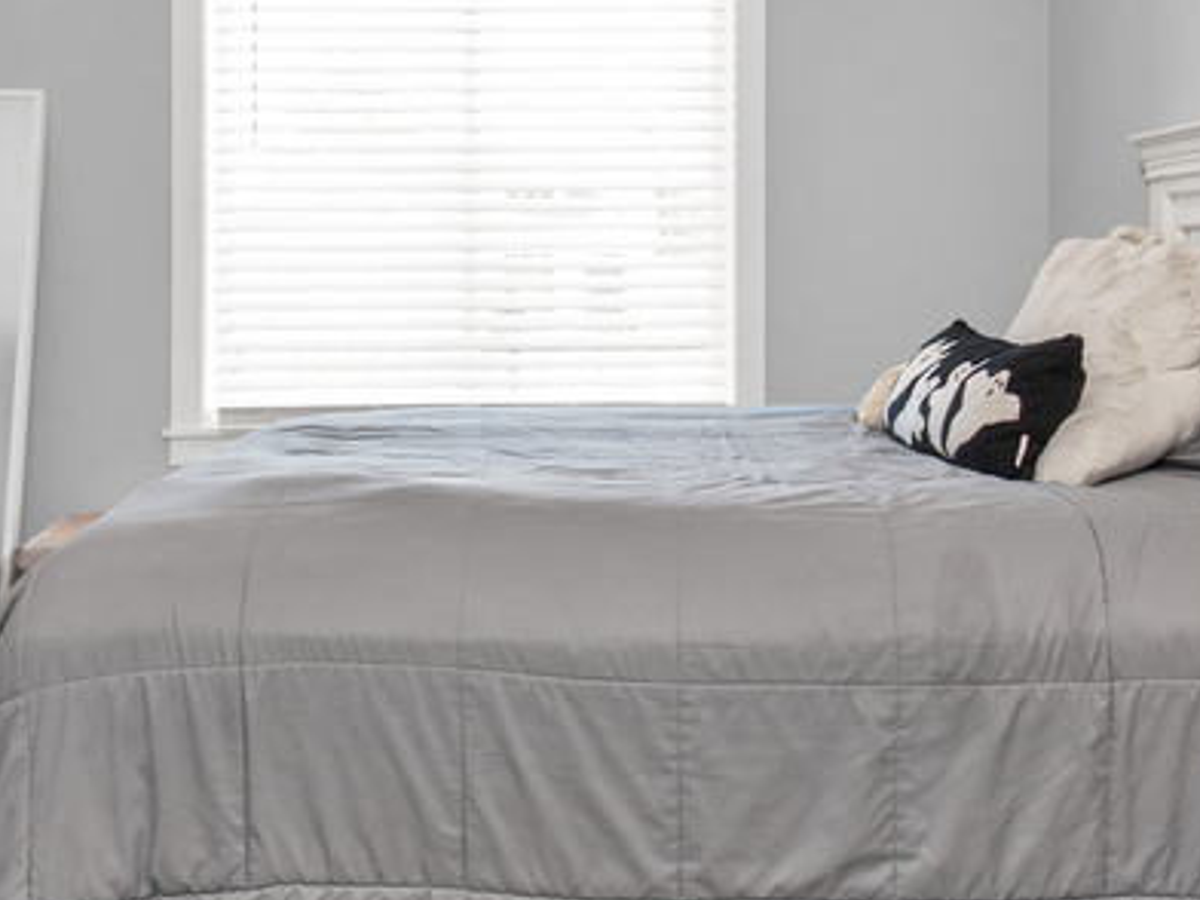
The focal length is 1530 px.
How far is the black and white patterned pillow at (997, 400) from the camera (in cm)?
225.4
